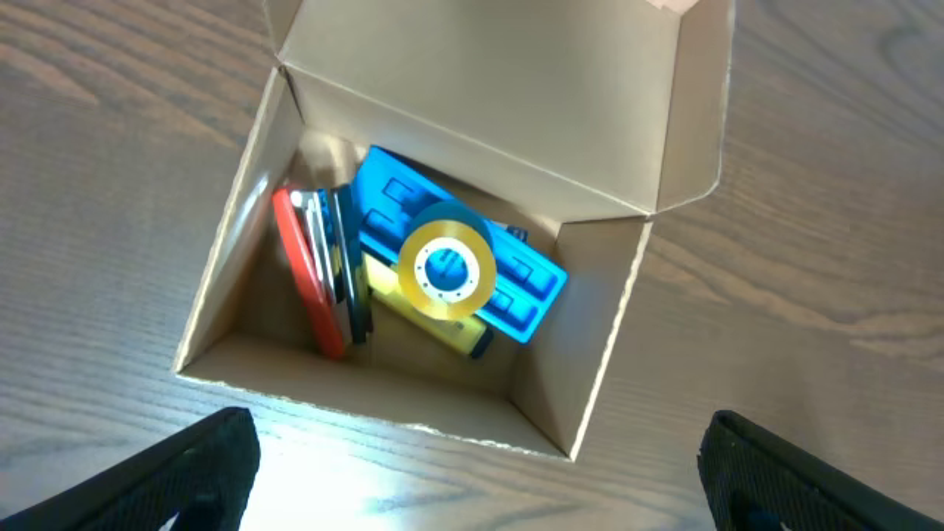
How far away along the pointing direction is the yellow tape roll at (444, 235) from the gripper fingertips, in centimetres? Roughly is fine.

17 centimetres.

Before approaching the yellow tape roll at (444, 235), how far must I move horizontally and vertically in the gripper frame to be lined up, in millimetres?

Left: 16 millimetres, down: 26 millimetres.

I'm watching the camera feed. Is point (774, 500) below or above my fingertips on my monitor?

Below.

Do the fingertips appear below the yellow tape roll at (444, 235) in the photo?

Yes.

